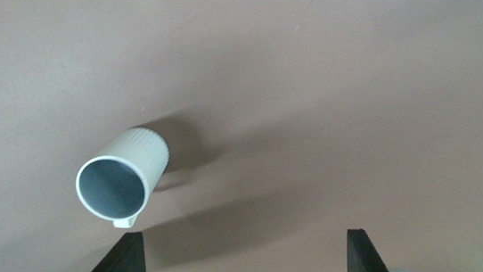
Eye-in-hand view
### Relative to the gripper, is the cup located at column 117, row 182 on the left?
yes

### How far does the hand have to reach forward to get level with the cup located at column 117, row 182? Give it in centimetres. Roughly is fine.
27 cm

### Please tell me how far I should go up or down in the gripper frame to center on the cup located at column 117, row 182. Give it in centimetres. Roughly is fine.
down: 6 cm

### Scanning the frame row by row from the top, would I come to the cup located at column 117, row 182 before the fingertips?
yes

